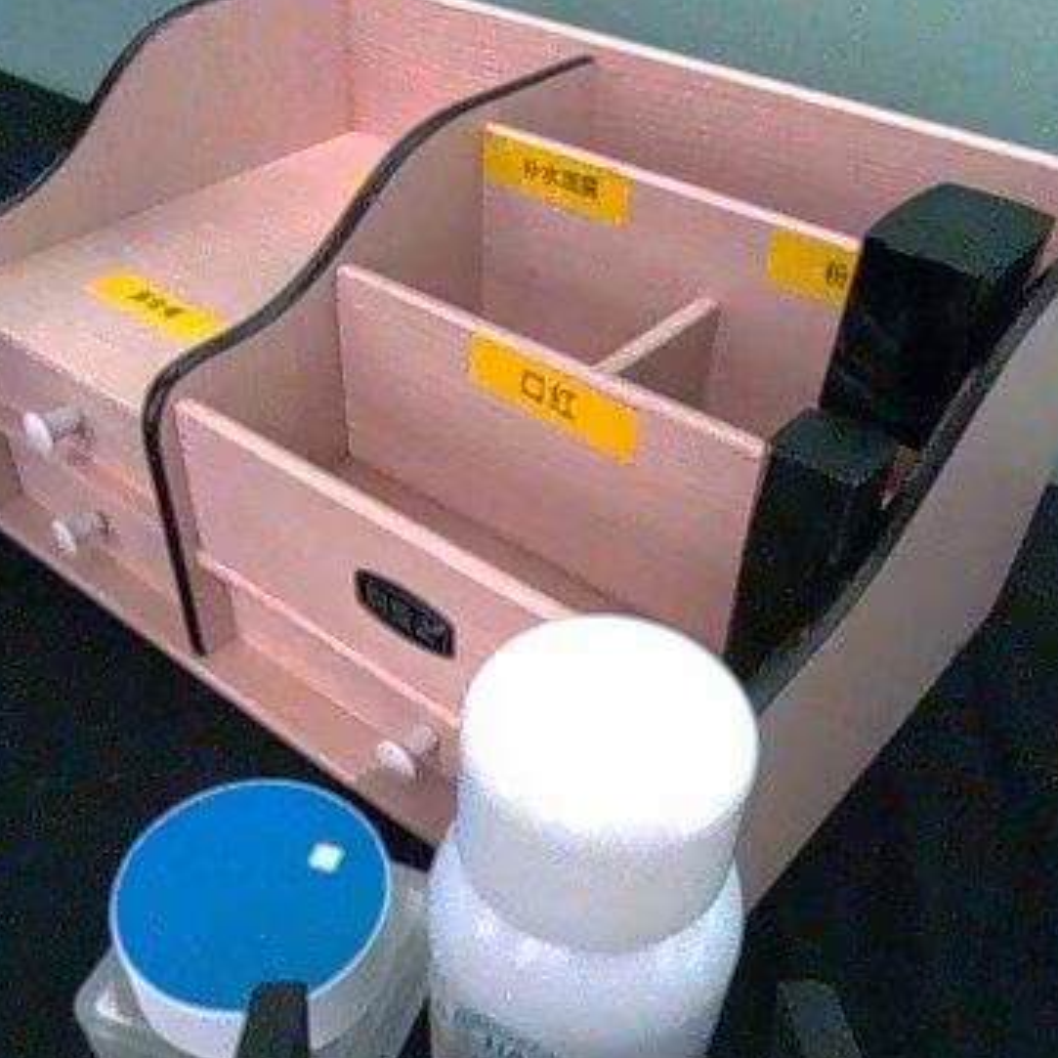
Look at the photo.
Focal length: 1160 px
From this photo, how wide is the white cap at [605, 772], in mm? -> About 33 millimetres.
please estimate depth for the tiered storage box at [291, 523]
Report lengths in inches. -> Somewhere near 10.8 inches.
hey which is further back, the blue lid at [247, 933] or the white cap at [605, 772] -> The farther one is the blue lid.
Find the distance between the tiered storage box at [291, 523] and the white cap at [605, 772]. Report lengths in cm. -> Best guess: 16.3 centimetres.
